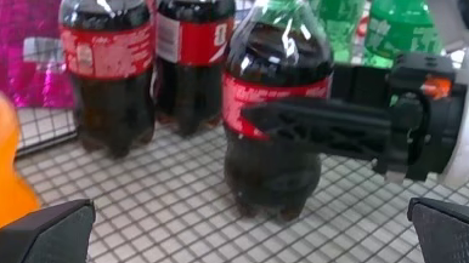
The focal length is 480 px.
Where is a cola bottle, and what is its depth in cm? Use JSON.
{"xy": [280, 49], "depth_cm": 25.1}
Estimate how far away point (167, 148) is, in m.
0.375
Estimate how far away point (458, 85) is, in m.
0.231
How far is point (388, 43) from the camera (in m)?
0.363
